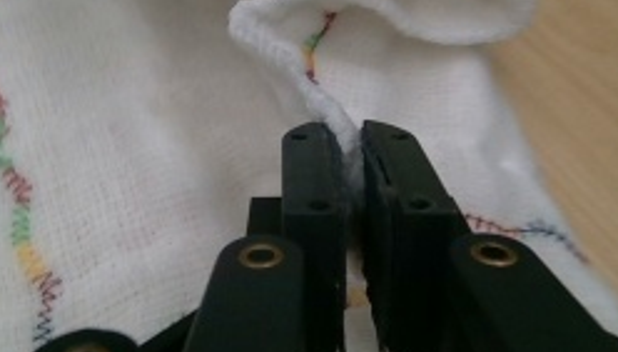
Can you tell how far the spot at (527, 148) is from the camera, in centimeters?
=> I'd estimate 16.9 centimeters.
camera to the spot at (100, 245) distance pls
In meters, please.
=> Looks like 0.125 meters.
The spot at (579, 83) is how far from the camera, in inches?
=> Close to 7.2 inches.
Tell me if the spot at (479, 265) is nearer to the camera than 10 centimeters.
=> Yes
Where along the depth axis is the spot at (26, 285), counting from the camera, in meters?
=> It's roughly 0.116 meters from the lens.
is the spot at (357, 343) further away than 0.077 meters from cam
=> Yes
